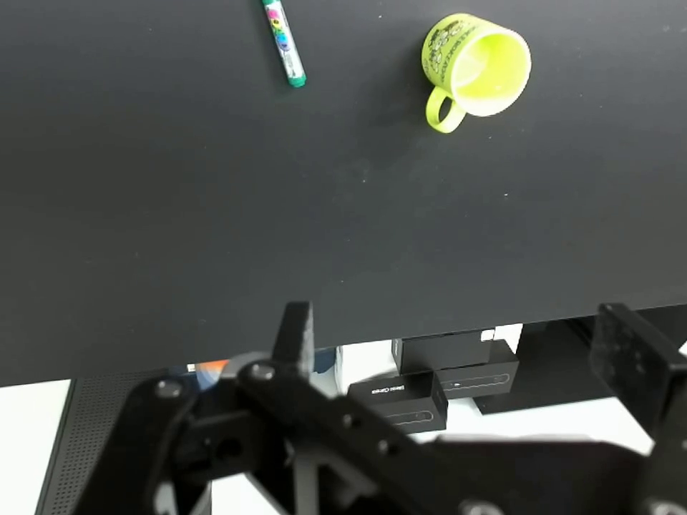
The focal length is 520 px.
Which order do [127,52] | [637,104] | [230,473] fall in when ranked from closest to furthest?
[230,473] → [127,52] → [637,104]

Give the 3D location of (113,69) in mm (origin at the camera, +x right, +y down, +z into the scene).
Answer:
(-234, -193, 544)

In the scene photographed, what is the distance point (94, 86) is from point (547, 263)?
677mm

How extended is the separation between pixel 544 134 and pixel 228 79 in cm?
41.6

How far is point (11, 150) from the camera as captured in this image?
1.859 feet

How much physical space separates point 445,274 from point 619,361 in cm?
66.0

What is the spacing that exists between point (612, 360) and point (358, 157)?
1.762ft

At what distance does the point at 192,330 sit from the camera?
2.468ft

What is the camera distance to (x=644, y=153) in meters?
0.756

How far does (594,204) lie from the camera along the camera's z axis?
2.588ft

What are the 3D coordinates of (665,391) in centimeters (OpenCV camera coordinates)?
(7.7, 3.2, 12.3)

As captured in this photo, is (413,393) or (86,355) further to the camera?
(413,393)

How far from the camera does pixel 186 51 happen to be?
0.549 m

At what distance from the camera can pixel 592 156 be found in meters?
0.737

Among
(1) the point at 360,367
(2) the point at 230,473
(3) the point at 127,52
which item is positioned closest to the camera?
(2) the point at 230,473

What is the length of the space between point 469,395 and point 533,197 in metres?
0.515

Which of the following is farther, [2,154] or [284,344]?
[2,154]

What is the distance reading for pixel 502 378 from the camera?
1101 millimetres

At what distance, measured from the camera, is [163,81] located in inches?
22.06

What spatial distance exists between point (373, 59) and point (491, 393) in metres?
0.791

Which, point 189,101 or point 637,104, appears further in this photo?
point 637,104

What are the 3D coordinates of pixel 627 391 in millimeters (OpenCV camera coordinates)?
(76, 36, 138)

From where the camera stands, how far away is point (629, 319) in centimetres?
14.0
